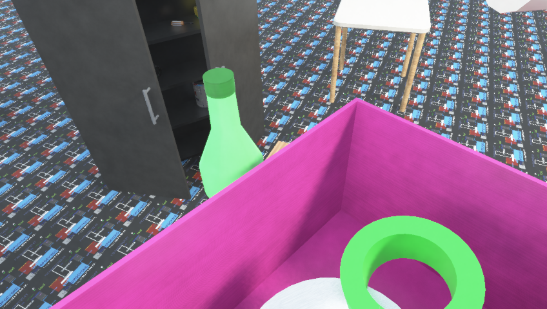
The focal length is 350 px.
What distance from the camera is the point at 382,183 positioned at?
485 millimetres

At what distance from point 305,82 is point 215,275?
1.852m

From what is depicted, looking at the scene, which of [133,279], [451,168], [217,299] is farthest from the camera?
[217,299]

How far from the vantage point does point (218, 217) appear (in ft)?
1.130

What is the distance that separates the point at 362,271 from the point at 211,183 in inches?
7.29

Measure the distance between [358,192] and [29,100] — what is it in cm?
223.7

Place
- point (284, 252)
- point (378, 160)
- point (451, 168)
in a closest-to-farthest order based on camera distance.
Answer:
point (451, 168) → point (378, 160) → point (284, 252)

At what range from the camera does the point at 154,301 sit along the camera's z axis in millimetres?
335

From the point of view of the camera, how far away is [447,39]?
8.221ft

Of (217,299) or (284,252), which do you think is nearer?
(217,299)

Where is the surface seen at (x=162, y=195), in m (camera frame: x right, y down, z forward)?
(-0.464, 0.172, 1.472)

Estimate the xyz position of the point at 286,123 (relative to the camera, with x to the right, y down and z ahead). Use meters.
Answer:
(0.066, -0.160, 1.830)

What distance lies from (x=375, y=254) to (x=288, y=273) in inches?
7.69

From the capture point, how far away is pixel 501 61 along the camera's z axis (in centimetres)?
224.7

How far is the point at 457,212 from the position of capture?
0.416 meters

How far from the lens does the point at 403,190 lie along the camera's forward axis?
18.20 inches

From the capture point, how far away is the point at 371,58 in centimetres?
233.3

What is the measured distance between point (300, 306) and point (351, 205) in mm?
237

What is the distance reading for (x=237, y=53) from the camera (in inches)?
51.25

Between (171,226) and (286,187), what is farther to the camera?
(286,187)

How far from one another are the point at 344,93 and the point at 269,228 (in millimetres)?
1705

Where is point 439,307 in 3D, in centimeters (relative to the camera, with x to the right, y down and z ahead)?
(21.9, 20.2, 46.3)

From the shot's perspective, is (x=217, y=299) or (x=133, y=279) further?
(x=217, y=299)
